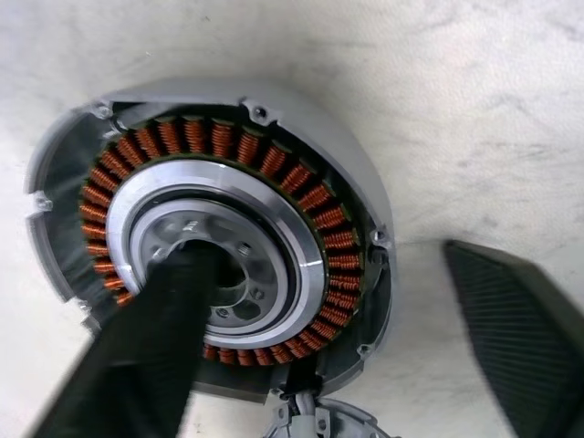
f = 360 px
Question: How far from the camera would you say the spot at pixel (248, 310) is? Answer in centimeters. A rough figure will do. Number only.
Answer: 10

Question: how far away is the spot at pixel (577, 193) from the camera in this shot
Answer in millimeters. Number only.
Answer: 92

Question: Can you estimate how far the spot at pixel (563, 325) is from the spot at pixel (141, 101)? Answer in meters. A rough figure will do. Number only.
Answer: 0.10

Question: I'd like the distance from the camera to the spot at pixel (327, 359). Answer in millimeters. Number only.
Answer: 109

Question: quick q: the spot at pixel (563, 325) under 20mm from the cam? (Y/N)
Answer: N

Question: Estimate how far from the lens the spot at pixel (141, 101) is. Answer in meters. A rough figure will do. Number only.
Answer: 0.08

